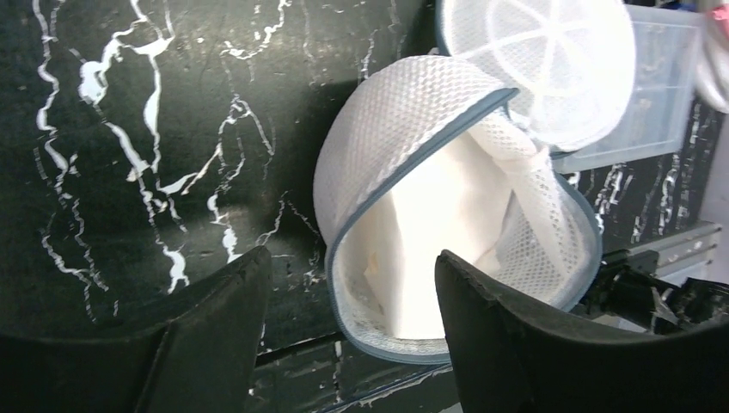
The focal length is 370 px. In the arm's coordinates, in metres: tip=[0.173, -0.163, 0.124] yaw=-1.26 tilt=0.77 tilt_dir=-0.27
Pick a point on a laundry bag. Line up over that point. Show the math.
Laundry bag: pixel (436, 181)
Going straight down, the gripper lands at: (273, 199)
Gap right in the picture ≈ 0.071 m
Gap up in the picture ≈ 0.018 m
Picture right, in the arm's axes = (cos(yaw), sin(yaw)) = (cos(-1.26), sin(-1.26)) = (0.306, -0.952)
Picture up, in the arm's axes = (-sin(yaw), cos(yaw)) = (0.952, 0.306)
Move = gap right × picture right + gap up × picture up = 0.071 × (0.306, -0.952) + 0.018 × (0.952, 0.306) = (0.039, -0.062) m
New position = tip + move = (0.173, -0.163) + (0.039, -0.062) = (0.212, -0.225) m
Distance to move = √(0.039² + (-0.062)²) = 0.073 m
Lined up to begin with (within 0.02 m)? 0.073 ≥ 0.02, so no
